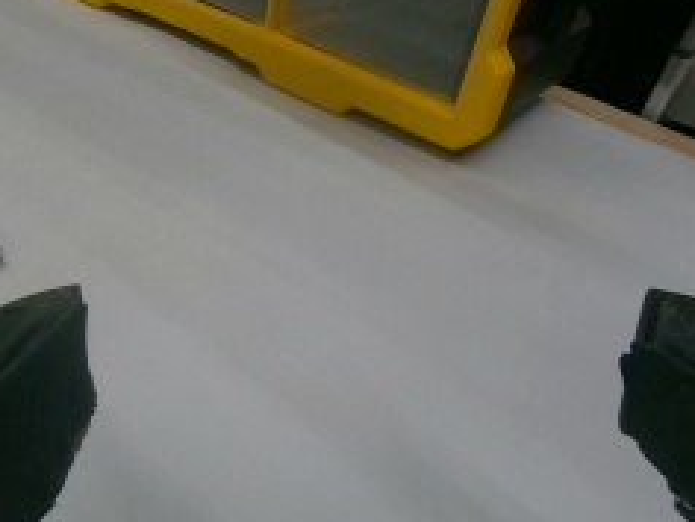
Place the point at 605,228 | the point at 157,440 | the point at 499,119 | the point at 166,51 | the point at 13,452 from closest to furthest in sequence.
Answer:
1. the point at 13,452
2. the point at 157,440
3. the point at 605,228
4. the point at 499,119
5. the point at 166,51

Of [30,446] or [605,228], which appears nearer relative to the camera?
[30,446]

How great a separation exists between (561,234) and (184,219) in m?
0.16

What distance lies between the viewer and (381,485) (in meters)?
0.17

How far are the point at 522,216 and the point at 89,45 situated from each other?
255mm

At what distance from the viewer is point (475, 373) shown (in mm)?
209

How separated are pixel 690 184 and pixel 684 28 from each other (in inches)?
50.74

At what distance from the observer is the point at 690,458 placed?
0.268 feet

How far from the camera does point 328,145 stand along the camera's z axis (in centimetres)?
31.5

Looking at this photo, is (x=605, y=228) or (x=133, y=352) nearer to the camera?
(x=133, y=352)

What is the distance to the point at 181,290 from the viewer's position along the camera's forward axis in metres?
0.21

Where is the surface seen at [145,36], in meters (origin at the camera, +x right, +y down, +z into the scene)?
(-0.123, -0.136, 0.383)

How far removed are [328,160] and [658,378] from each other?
232 mm

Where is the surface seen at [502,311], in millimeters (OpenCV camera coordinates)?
(55, 18, 238)

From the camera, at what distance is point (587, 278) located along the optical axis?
0.870ft

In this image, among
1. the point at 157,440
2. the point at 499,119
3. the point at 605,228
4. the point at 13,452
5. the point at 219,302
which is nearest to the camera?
the point at 13,452

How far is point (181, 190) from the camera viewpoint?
10.25 inches

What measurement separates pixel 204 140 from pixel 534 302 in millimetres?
162

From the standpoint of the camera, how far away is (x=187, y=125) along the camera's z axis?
0.31 meters

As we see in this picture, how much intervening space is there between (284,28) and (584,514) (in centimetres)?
28.3

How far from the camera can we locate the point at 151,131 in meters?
0.29

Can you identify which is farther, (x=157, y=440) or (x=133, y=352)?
(x=133, y=352)

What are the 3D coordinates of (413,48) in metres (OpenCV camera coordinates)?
(0.031, -0.103, 0.318)
